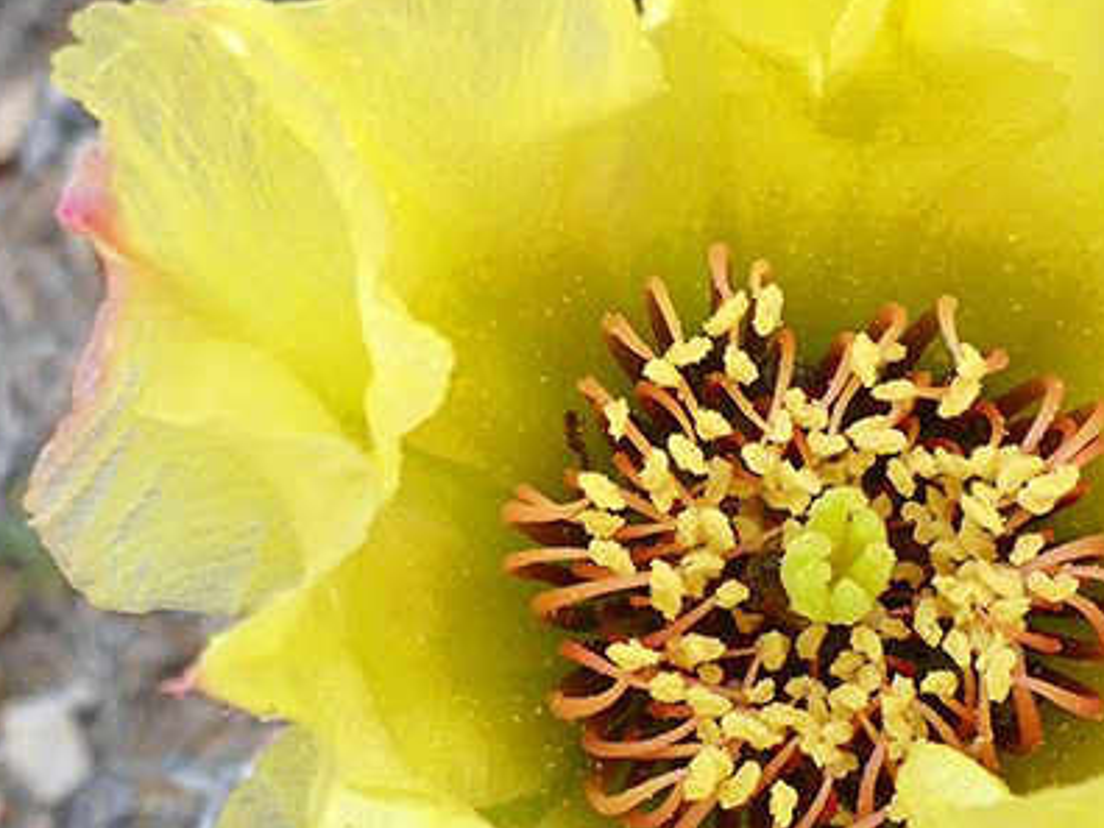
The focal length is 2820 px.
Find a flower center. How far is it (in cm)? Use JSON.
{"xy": [815, 575], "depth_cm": 12.8}
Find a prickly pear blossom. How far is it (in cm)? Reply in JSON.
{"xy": [815, 511], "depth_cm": 12.9}
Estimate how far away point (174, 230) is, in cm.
11.7
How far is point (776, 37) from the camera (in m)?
0.128
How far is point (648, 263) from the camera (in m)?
0.137
